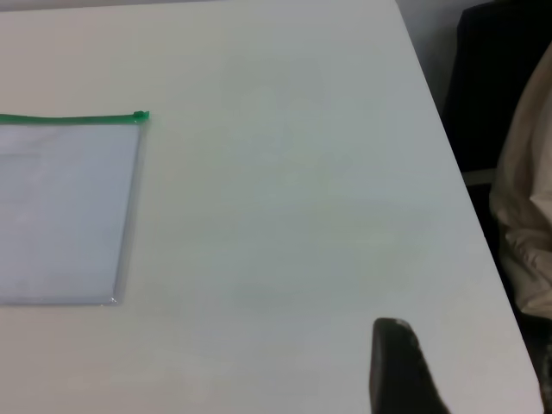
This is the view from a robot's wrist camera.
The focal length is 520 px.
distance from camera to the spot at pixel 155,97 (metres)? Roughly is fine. 0.61 metres.
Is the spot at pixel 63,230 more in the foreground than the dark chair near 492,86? Yes.
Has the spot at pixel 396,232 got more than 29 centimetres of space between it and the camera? Yes.
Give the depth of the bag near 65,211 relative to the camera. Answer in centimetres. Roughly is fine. 52 centimetres.
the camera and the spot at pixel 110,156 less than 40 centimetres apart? No.
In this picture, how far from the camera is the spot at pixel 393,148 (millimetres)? 573 millimetres.
